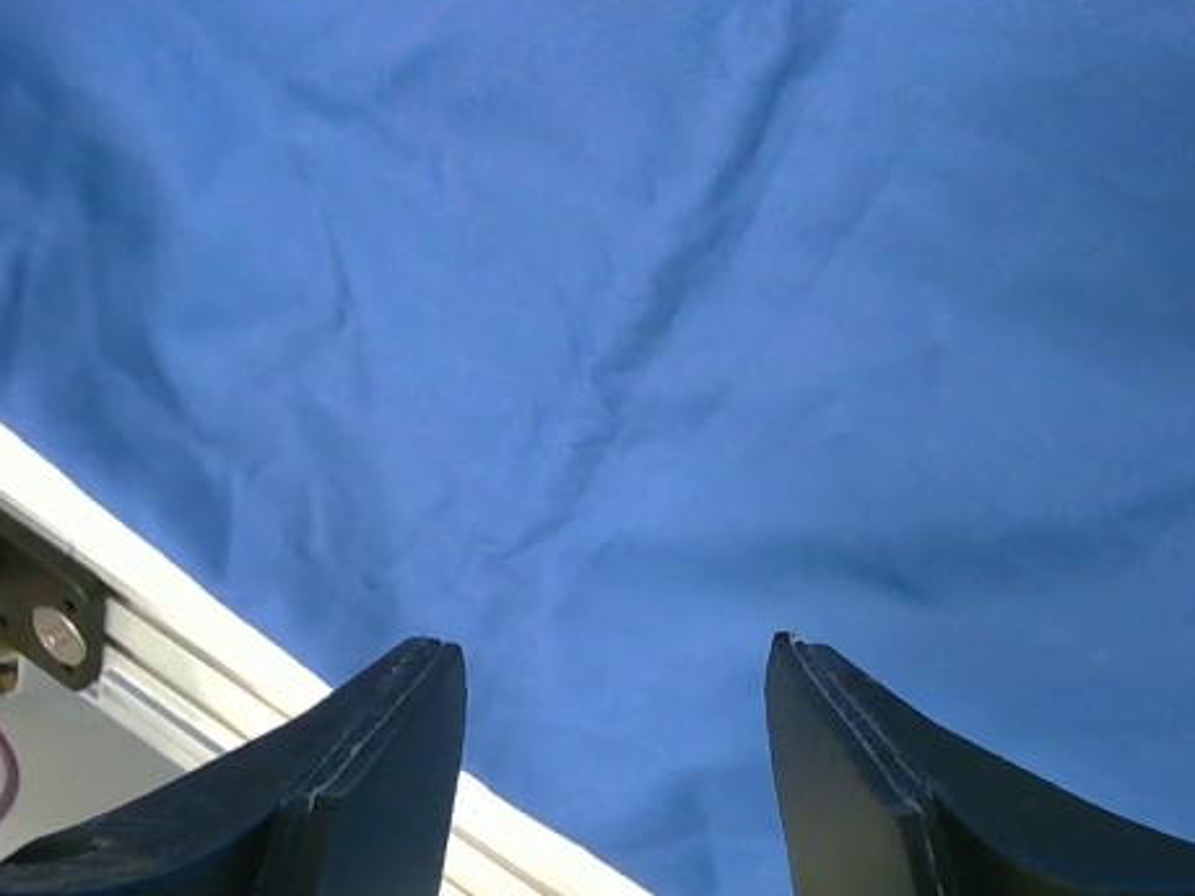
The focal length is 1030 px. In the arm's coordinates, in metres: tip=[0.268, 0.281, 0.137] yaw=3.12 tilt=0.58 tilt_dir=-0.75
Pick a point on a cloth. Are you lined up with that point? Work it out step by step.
Cloth: pixel (830, 289)
Where the gripper would land: (826, 379)
Gap right in the picture: about -0.001 m
Gap up in the picture: about 0.022 m
Picture right, in the arm's axes = (cos(yaw), sin(yaw)) = (cos(3.12), sin(3.12)) = (-1.000, 0.022)
Picture up, in the arm's axes = (-sin(yaw), cos(yaw)) = (-0.022, -1.000)
Move = gap right * picture right + gap up * picture up = -0.001 * (-1.000, 0.022) + 0.022 * (-0.022, -1.000) = (0.001, -0.022) m
Target = tip + move = (0.268, 0.281) + (0.001, -0.022) = (0.269, 0.259) m
Length of the move = sqrt(0.001^2 + (-0.022)^2) = 0.022 m
Lined up (within 0.02 m)? 0.022 >= 0.02, so no
